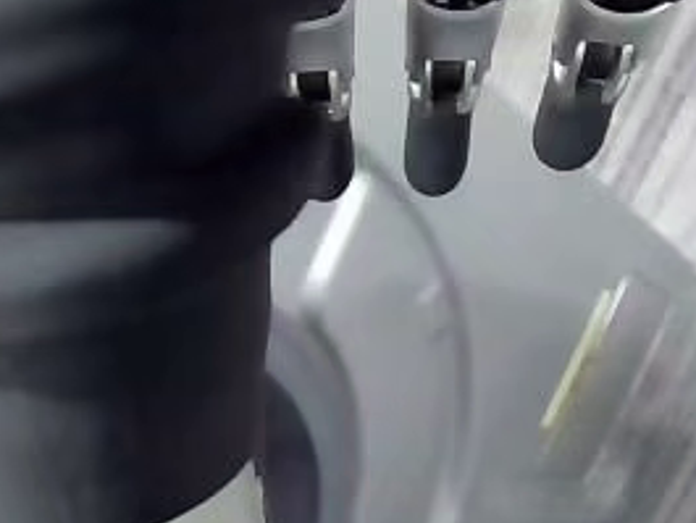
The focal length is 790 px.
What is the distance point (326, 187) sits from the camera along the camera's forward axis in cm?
15.3

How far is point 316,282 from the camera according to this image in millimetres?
295

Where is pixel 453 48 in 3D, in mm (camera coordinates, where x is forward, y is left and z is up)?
(148, -19, 38)

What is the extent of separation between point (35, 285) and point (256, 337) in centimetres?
1.7

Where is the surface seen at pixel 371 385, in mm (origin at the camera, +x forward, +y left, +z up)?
(336, -10, -53)

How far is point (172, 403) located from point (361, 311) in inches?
10.43

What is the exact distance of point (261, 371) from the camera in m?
0.060

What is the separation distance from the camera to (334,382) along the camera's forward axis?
1.052ft

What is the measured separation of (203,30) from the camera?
0.049 meters

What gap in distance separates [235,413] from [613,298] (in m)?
0.451

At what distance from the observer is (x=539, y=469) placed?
1.591 ft

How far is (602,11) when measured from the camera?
133 mm

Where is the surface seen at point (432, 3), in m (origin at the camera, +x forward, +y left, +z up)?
(0.136, -0.014, 0.042)

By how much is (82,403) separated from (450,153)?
0.137m

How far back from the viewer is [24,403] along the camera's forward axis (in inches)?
1.94

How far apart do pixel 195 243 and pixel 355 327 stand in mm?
267

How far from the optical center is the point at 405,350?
0.344 m

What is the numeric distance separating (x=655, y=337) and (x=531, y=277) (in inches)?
7.89
